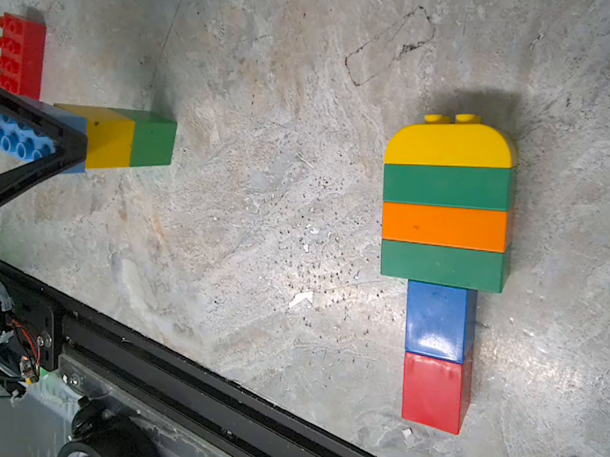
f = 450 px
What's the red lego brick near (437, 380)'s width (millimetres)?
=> 35 millimetres
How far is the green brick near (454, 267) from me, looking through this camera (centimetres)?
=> 23.0 centimetres
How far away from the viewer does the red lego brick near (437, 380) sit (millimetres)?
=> 243 millimetres
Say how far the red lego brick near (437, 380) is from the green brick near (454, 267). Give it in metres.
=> 0.060 metres
